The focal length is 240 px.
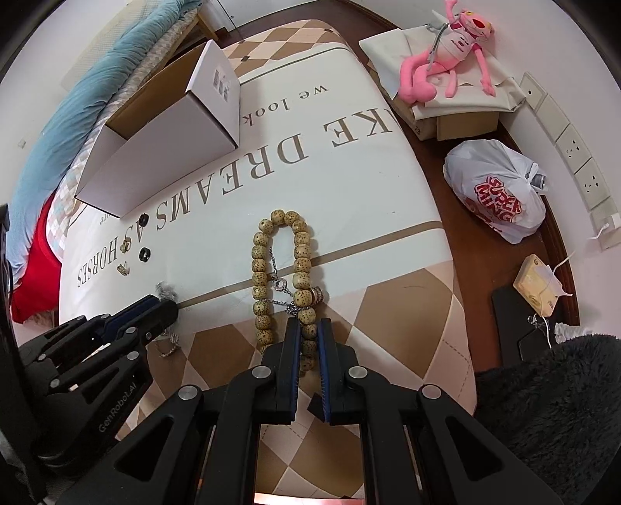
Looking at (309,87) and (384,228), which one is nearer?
(384,228)

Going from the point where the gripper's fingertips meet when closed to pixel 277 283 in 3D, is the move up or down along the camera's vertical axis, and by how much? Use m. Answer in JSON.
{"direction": "up", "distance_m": 0.025}

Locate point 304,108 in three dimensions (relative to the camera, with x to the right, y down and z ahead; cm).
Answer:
(-0.3, -13.2, 17.1)

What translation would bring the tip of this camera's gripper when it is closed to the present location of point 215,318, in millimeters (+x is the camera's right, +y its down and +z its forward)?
(-64, 0, 21)

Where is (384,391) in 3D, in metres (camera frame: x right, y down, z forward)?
(0.023, 0.039, 0.064)

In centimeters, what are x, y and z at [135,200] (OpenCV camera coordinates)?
(-18.3, -6.7, 19.8)

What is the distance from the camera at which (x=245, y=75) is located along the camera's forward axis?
0.212 metres

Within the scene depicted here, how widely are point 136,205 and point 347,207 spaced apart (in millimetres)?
223

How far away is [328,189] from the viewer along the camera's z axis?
14.8cm

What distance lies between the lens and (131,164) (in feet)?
0.498

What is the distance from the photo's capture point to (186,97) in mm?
115

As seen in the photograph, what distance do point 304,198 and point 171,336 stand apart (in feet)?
0.471

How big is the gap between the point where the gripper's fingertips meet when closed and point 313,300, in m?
0.017

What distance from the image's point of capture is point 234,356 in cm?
14.1

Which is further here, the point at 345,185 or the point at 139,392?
the point at 345,185

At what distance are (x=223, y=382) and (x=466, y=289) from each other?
22.65 inches

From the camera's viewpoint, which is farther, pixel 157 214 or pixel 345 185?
pixel 157 214

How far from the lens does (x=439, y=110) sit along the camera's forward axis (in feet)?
1.314

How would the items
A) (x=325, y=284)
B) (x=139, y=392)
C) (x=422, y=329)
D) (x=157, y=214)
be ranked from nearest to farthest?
(x=139, y=392) < (x=422, y=329) < (x=325, y=284) < (x=157, y=214)

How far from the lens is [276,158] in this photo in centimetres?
16.5

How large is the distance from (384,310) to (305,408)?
7.4 cm

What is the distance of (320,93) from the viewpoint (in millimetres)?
171

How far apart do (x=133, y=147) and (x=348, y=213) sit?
0.574 feet

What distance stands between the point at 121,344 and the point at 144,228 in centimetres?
14.0

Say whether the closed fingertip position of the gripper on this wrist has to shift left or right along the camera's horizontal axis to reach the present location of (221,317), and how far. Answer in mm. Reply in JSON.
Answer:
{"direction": "left", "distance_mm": 59}

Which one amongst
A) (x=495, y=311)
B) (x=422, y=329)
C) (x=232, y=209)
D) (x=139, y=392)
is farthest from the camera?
(x=495, y=311)

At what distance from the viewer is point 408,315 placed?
4.70 inches
